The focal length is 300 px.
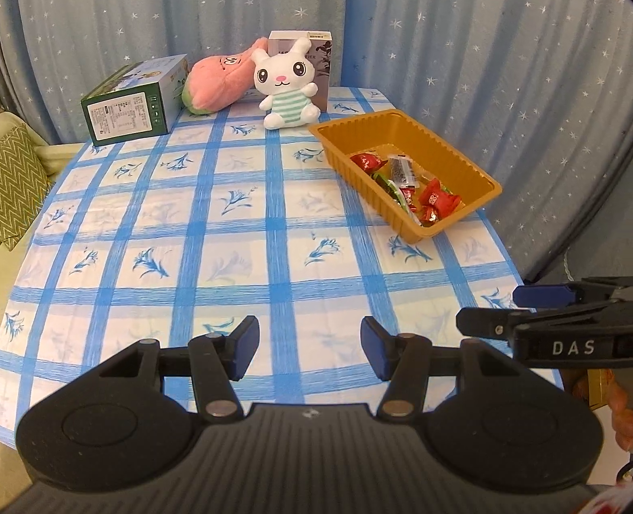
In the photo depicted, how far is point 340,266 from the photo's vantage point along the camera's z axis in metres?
0.385

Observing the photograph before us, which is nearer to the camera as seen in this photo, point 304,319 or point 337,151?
point 304,319

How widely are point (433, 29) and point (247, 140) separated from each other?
0.604 m

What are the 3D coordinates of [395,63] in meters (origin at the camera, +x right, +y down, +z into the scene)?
(0.233, -0.560, 0.721)

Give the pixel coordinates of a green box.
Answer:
(132, 102)

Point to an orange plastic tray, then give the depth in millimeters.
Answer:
[447,161], 479 millimeters

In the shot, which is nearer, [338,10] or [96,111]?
[96,111]

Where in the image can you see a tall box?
(321, 70)

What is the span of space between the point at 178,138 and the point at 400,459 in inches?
25.95

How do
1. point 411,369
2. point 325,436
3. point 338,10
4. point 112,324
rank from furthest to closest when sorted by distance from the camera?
1. point 338,10
2. point 112,324
3. point 411,369
4. point 325,436

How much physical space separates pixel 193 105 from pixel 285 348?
1.726 feet

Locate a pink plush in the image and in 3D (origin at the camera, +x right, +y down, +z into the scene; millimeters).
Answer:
(219, 80), at (-210, -385, 552)

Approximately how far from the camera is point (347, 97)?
0.724 metres

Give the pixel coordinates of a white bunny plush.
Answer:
(288, 85)

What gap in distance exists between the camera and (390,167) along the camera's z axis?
49.4cm

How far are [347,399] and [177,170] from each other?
45.6 cm

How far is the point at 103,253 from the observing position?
36.5 centimetres

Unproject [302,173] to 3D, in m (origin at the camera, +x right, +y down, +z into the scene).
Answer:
(-0.024, -0.142, 0.495)

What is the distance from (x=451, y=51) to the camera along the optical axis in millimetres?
644

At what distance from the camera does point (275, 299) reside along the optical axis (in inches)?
13.78

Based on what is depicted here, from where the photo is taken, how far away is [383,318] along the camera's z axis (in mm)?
342

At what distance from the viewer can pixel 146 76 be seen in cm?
49.9
